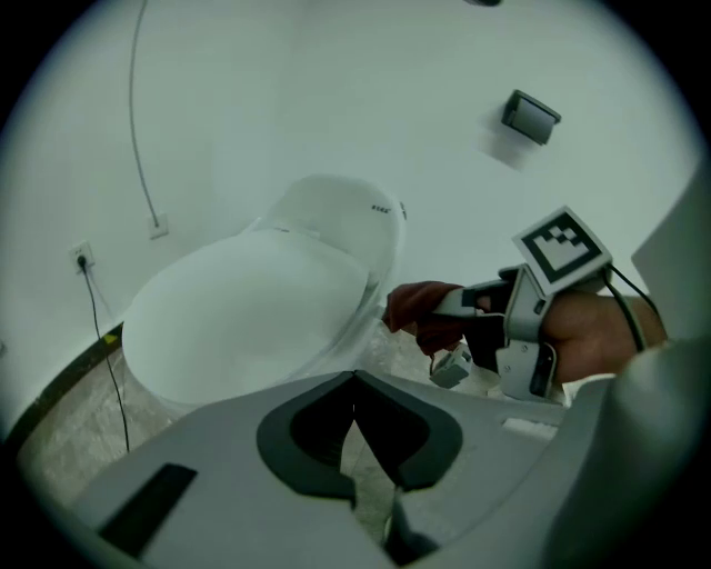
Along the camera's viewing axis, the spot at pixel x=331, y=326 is 23.3 cm out.
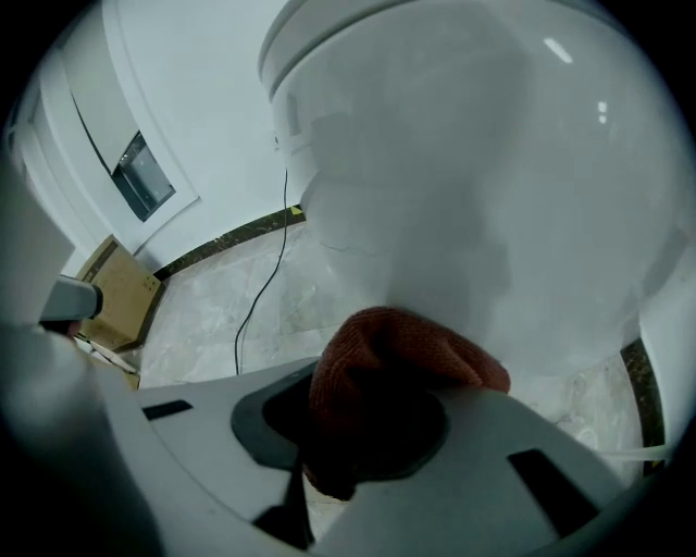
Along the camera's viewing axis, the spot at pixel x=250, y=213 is 76.3 cm out.
